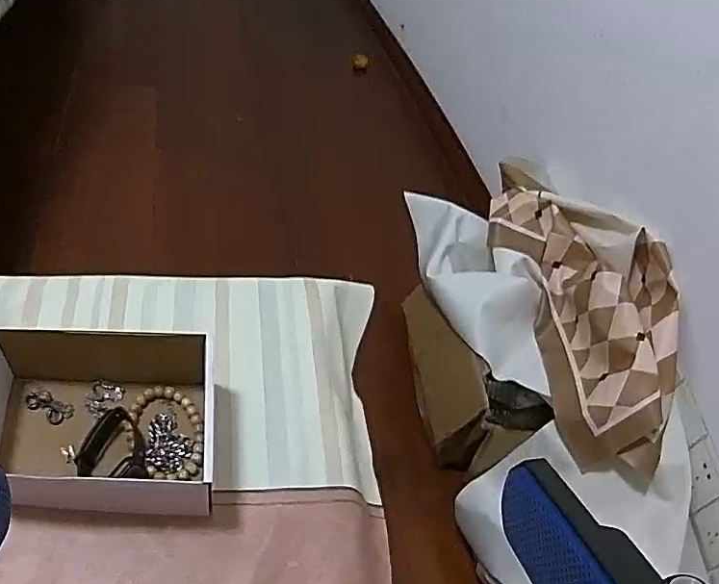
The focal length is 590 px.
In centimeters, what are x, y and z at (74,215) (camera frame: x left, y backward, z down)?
(60.6, -116.0, -16.8)

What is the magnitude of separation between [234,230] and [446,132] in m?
0.637

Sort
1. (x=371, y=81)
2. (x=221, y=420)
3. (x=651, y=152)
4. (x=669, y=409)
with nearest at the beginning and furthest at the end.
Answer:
(x=221, y=420) < (x=669, y=409) < (x=651, y=152) < (x=371, y=81)

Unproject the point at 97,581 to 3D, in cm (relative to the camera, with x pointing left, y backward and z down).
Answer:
(17.8, -35.5, 20.9)

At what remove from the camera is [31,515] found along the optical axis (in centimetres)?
37.1

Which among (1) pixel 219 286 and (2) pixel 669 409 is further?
(2) pixel 669 409

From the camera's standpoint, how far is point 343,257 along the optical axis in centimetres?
123.0

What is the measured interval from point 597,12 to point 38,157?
1254 millimetres

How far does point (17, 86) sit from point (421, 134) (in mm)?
1167

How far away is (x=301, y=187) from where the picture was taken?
1351 mm

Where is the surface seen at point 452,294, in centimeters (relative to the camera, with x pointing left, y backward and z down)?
(-14.4, -90.5, 0.4)

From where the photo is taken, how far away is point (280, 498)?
16.90 inches

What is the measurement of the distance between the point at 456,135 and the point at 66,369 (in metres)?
1.224

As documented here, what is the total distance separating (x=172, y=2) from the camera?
6.282 feet

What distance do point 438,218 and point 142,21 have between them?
1390mm

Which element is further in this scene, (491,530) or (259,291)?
(491,530)

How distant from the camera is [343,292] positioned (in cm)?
59.7

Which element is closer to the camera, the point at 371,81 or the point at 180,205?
the point at 180,205

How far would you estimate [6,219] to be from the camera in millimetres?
1113

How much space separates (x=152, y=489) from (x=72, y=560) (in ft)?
0.315

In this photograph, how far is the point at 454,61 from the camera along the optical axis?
1414mm

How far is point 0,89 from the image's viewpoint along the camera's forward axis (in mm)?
1412

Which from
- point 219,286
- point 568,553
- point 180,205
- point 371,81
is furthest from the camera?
point 371,81
